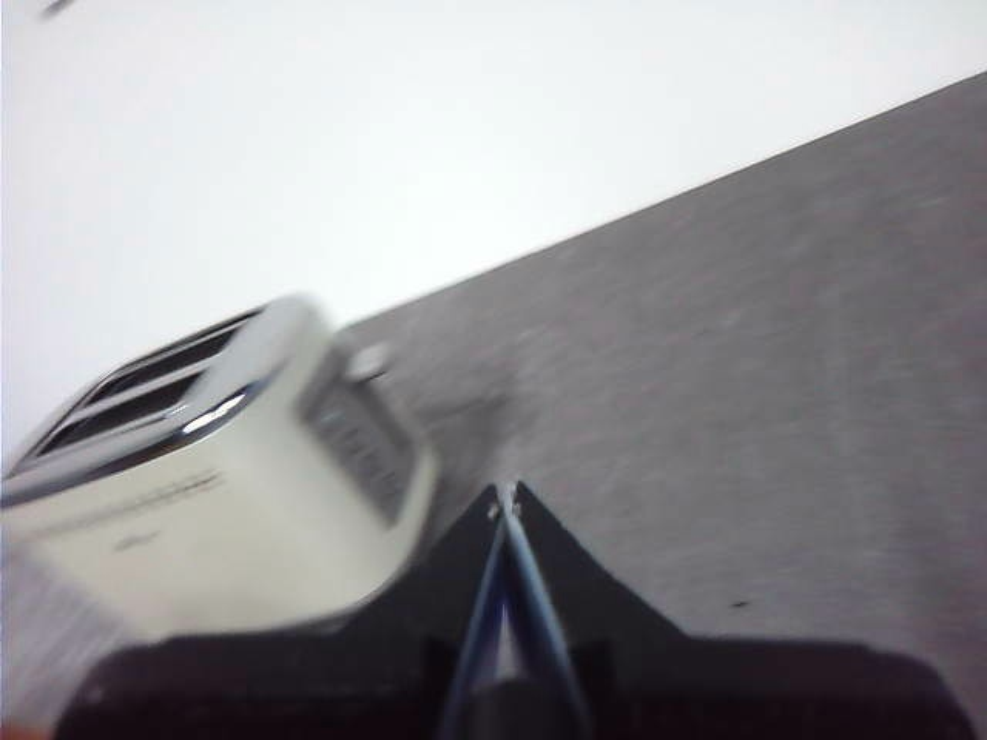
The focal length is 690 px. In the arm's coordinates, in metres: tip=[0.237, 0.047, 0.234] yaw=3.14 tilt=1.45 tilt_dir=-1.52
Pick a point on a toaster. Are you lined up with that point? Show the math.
Toaster: pixel (202, 494)
Spot straight below the gripper: below the image
Error right in the image ~ -0.219 m
Error up in the image ~ 0.213 m
Image right, in the arm's axes = (cos(yaw), sin(yaw)) = (cos(3.14), sin(3.14)) = (-1.000, 0.002)
Image up, in the arm's axes = (-sin(yaw), cos(yaw)) = (-0.002, -1.000)
Move = error right * image right + error up * image up = -0.219 * (-1.000, 0.002) + 0.213 * (-0.002, -1.000) = (0.219, -0.213) m
Goal = tip + move = (0.237, 0.047) + (0.219, -0.213) = (0.456, -0.166) m
Distance to move = sqrt(0.219**2 + (-0.213)**2) = 0.305 m
Lined up (within 0.02 m)? 0.305 >= 0.02, so no
